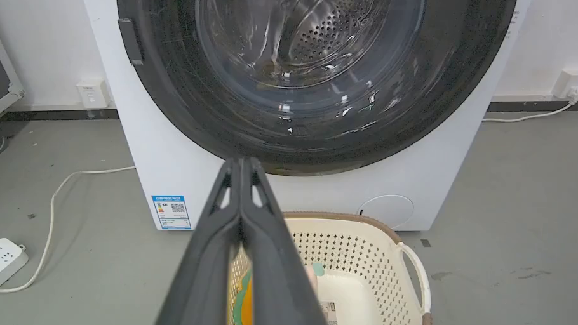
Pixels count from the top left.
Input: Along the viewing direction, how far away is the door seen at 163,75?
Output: around 421 mm
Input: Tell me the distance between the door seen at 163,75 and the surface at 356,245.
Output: around 457 mm
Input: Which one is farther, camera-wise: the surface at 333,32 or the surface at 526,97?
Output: the surface at 526,97
